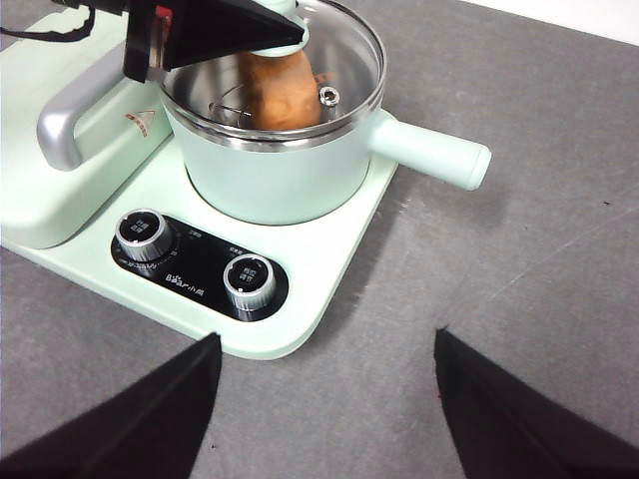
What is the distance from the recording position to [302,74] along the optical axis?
31.2 cm

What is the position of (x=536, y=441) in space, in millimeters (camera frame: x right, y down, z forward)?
(34, 33, 73)

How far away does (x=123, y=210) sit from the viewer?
0.341 m

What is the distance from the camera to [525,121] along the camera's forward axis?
49.8 centimetres

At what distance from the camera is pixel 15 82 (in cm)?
36.6

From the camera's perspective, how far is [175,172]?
0.365 meters

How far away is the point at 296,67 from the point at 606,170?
13.57 inches

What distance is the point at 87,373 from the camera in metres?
0.331

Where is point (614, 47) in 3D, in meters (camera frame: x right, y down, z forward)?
(0.372, -0.248, 0.584)

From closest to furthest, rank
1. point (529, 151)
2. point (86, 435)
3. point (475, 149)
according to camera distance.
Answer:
point (86, 435)
point (475, 149)
point (529, 151)

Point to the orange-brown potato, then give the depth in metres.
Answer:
(280, 90), 0.307 metres

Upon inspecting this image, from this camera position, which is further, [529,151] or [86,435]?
[529,151]

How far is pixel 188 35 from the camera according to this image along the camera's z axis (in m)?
0.257

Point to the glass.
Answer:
(344, 60)

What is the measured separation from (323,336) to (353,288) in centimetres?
4.9

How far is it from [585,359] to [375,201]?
0.203 metres

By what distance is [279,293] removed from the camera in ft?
1.014

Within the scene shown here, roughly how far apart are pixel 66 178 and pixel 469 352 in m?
0.306

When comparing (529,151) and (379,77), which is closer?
(379,77)
